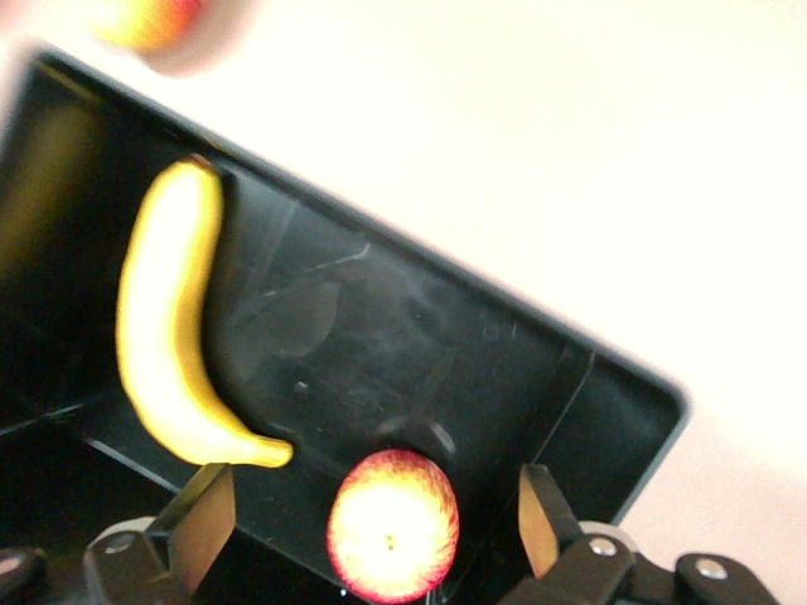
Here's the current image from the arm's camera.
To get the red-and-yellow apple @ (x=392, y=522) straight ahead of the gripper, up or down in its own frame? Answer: down
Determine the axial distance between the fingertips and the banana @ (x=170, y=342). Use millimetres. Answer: 120 millimetres
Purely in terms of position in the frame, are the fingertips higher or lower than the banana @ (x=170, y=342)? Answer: lower
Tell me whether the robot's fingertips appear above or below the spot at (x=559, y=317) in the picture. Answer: below
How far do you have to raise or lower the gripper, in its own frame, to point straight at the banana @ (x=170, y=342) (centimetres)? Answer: up: 3 centimetres
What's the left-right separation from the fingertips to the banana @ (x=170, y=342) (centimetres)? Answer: left: 13 centimetres
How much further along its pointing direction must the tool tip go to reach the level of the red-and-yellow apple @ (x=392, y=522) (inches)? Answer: 3 inches
